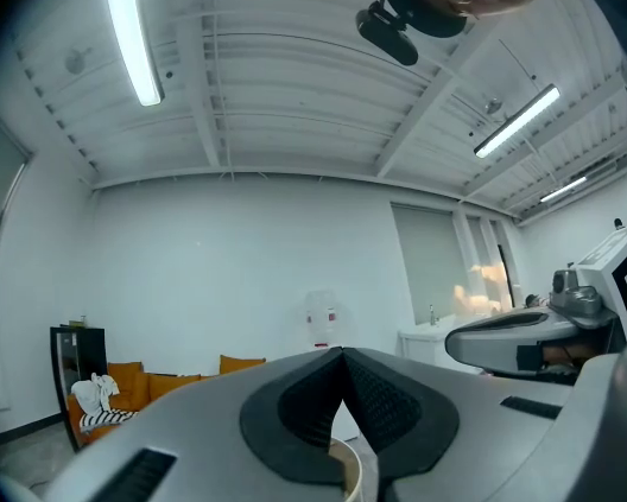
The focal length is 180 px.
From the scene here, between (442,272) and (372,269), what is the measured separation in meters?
1.349

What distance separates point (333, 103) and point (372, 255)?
169.0cm

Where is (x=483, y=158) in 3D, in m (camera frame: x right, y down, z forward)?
(2.522, -1.503, 1.857)

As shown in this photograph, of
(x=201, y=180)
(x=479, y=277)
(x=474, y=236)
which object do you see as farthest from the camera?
(x=474, y=236)

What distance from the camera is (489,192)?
8.602 feet

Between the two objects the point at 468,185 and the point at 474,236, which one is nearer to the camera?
the point at 468,185

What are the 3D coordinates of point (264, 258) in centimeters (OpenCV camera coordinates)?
(-51.3, 7.1, 185.8)

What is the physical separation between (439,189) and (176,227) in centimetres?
373.1

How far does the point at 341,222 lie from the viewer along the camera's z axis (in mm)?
2141

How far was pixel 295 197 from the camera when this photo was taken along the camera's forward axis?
216.0cm

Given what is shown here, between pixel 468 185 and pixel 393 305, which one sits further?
pixel 468 185

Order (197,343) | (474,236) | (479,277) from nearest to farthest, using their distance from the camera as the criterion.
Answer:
(197,343) < (479,277) < (474,236)

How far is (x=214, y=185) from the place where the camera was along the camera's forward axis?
2055mm

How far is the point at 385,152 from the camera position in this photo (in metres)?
1.999

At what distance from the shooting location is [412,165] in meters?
2.224

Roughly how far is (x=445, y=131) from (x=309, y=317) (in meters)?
2.613

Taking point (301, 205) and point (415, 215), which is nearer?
point (301, 205)

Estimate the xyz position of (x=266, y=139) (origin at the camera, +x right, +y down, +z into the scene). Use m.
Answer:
(-0.549, -1.249, 1.859)

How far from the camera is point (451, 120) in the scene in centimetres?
144.8

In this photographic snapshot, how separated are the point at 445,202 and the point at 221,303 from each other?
3.707 metres

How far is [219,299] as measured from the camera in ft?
5.419

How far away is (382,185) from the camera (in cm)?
248.0

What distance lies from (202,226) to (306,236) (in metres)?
1.170
